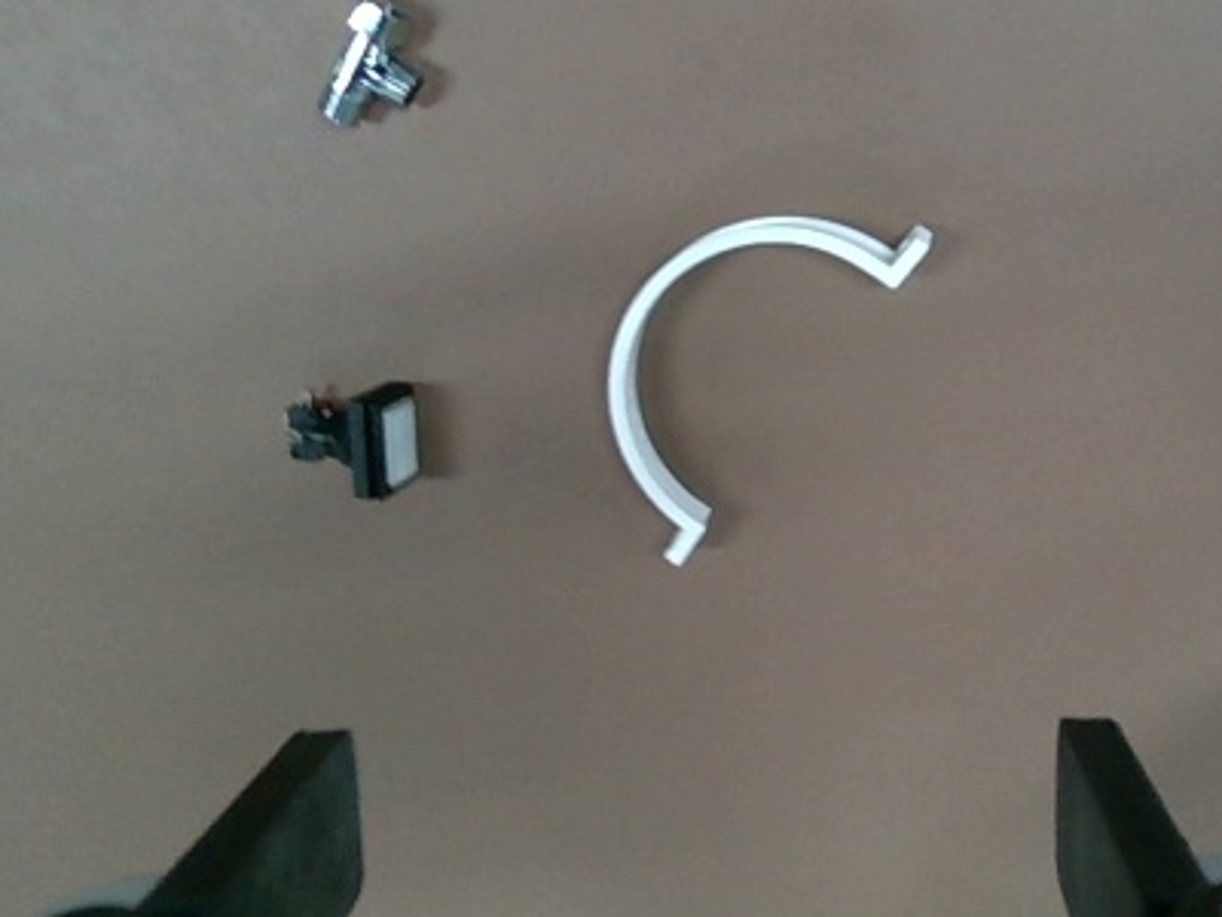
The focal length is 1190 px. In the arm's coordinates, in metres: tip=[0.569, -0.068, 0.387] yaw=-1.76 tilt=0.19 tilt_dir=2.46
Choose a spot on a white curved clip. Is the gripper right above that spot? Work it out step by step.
White curved clip: pixel (856, 249)
Going straight down, the gripper lands at: (839, 225)
Error right in the image ≈ 0.008 m
Error up in the image ≈ -0.009 m
Image right, in the arm's axes = (cos(yaw), sin(yaw)) = (cos(-1.76), sin(-1.76)) = (-0.188, -0.982)
Image up, in the arm's axes = (-sin(yaw), cos(yaw)) = (0.982, -0.188)
Move = error right · image right + error up · image up = 0.008 · (-0.188, -0.982) + (-0.009) · (0.982, -0.188) = (-0.010, -0.006) m
Goal = tip + move = (0.569, -0.068) + (-0.010, -0.006) = (0.559, -0.074) m
Distance to move = √((-0.010)² + (-0.006)²) = 0.012 m
Lined up (within 0.02 m)? 0.012 < 0.02, so yes
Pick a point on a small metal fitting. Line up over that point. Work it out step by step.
Small metal fitting: pixel (368, 71)
Going straight down, the gripper lands at: (839, 225)
Error right in the image ≈ -0.210 m
Error up in the image ≈ 0.073 m
Image right, in the arm's axes = (cos(yaw), sin(yaw)) = (cos(-1.76), sin(-1.76)) = (-0.188, -0.982)
Image up, in the arm's axes = (-sin(yaw), cos(yaw)) = (0.982, -0.188)
Move = error right · image right + error up · image up = -0.210 · (-0.188, -0.982) + 0.073 · (0.982, -0.188) = (0.111, 0.192) m
Goal = tip + move = (0.569, -0.068) + (0.111, 0.192) = (0.680, 0.124) m
Distance to move = √(0.111² + 0.192²) = 0.222 m
Lined up before moving (within 0.02 m)? 0.222 ≥ 0.02, so no
